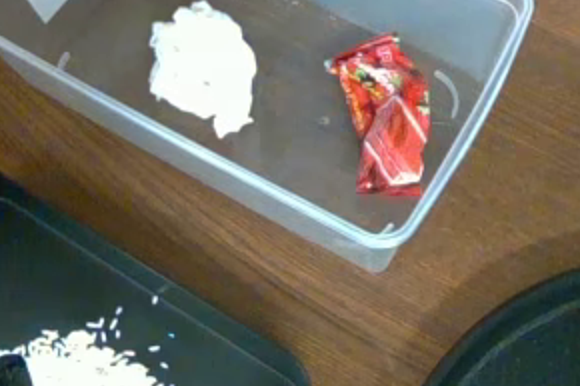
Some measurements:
[request] Which half, top or bottom, does the red wrapper occupy after the frame is given a three-quarter turn anticlockwise? Format: JSON
[reply] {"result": "bottom"}
[request] If you cut the photo in half but wanted to keep the red wrapper, which half would you keep, left or right? Format: JSON
[reply] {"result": "right"}
